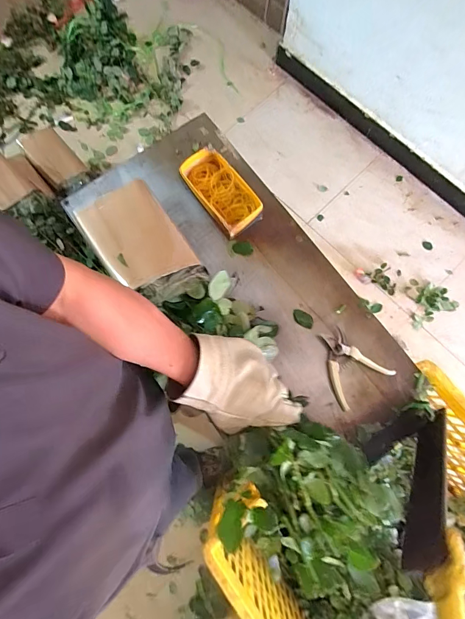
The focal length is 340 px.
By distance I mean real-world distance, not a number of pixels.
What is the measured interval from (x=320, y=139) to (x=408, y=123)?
0.374 meters

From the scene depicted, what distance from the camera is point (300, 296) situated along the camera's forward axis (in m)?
0.732

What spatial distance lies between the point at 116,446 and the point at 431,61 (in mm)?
1716

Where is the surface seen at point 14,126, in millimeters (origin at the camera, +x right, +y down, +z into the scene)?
(-957, -807, 1493)

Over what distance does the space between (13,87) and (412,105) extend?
5.765ft

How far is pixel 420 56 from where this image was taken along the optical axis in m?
1.317

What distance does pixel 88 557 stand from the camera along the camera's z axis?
0.265 meters

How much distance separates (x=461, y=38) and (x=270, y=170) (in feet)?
2.646

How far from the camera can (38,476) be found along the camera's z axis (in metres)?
0.226

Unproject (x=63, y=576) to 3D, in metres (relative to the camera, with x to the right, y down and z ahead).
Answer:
(-0.115, 0.182, 0.232)

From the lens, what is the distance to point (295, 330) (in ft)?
2.319

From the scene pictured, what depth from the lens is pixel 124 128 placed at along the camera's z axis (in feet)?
5.065

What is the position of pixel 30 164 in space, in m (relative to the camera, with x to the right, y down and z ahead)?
(-0.766, -0.549, 1.285)

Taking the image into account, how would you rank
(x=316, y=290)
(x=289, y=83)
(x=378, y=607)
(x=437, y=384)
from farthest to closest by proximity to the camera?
(x=289, y=83) > (x=378, y=607) > (x=437, y=384) > (x=316, y=290)

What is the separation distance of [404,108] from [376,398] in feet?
4.510

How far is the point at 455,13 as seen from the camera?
3.883 feet

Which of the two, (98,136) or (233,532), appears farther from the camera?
(98,136)

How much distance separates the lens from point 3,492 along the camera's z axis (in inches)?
7.81

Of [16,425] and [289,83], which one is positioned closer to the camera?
[16,425]

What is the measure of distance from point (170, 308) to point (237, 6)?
5.875ft

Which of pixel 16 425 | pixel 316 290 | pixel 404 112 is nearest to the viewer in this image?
pixel 16 425

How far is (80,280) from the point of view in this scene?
373mm

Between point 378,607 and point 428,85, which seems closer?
point 378,607
